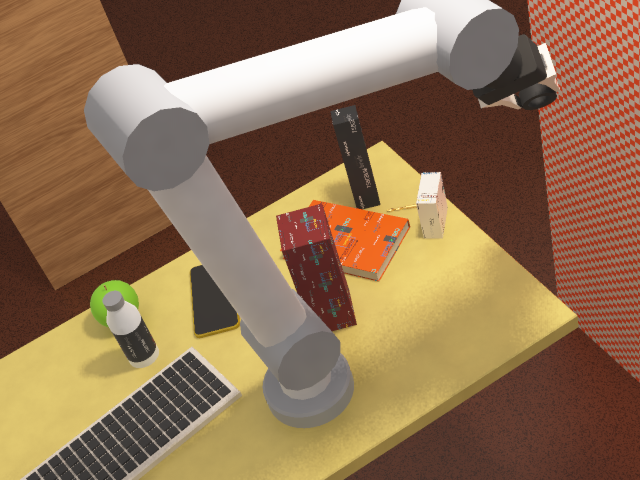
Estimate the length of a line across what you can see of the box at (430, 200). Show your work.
Actual span ≈ 10.4 cm
Edges: (425, 173), (438, 237)
Span in pixels = √((438 − 425)² + (237 − 173)²) = 65 px
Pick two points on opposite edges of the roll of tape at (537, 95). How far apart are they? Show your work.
Actual span ≈ 4.5 cm
Edges: (521, 102), (552, 90)
Span in pixels = √((552 − 521)² + (102 − 90)²) = 33 px
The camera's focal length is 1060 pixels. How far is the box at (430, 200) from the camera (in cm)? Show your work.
Distance = focal length × actual span ÷ span in pixels = 1060 × 10.4 ÷ 65 = 169.6 cm
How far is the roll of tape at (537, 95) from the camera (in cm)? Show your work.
Distance = focal length × actual span ÷ span in pixels = 1060 × 4.5 ÷ 33 = 144.5 cm
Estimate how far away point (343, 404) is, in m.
1.500
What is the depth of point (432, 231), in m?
1.690
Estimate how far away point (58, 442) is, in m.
1.588
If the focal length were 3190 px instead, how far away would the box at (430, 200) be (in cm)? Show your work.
Distance = focal length × actual span ÷ span in pixels = 3190 × 10.4 ÷ 65 = 510.4 cm
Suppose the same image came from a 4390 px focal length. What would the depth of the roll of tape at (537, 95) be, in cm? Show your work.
Distance = focal length × actual span ÷ span in pixels = 4390 × 4.5 ÷ 33 = 598.6 cm
